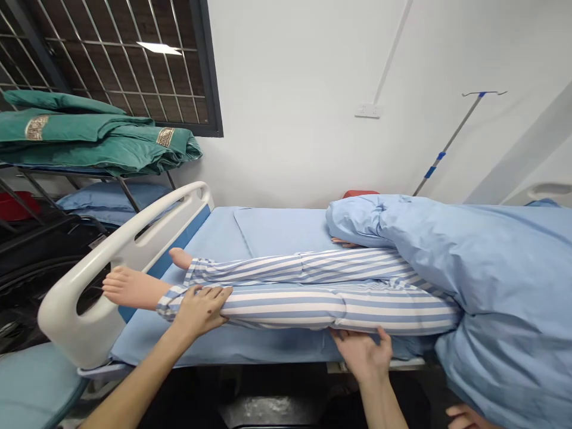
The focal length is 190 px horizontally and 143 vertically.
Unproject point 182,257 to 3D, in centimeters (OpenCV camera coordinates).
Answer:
(-31.8, 17.4, 56.9)

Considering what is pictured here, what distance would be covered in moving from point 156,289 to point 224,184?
4.049ft

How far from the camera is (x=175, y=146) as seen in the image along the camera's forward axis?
106.1 cm

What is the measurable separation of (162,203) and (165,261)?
27.2 centimetres

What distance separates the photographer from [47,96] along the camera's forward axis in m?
0.796

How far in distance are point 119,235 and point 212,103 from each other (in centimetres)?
122.7

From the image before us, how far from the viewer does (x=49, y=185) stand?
148.2 centimetres

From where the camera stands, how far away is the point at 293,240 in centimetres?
89.4

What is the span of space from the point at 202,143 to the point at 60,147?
0.699m

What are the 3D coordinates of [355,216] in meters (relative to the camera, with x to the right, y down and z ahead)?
(0.289, 0.008, 0.767)

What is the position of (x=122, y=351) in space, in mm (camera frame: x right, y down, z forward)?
(-392, 430, 442)

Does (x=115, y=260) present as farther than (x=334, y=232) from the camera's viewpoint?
No

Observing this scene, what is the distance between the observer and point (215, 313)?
0.358 metres

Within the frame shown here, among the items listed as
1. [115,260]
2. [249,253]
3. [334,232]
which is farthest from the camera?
[334,232]

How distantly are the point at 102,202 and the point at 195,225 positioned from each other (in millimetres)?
865

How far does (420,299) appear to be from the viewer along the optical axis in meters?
0.468

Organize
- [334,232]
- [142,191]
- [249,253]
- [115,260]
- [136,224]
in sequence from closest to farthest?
[115,260]
[136,224]
[249,253]
[334,232]
[142,191]

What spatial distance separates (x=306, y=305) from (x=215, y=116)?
144.6 cm

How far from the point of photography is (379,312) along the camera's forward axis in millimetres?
403

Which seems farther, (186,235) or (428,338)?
(186,235)

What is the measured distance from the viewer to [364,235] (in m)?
0.768

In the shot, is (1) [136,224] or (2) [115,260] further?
(1) [136,224]

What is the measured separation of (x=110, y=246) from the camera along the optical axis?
0.444m
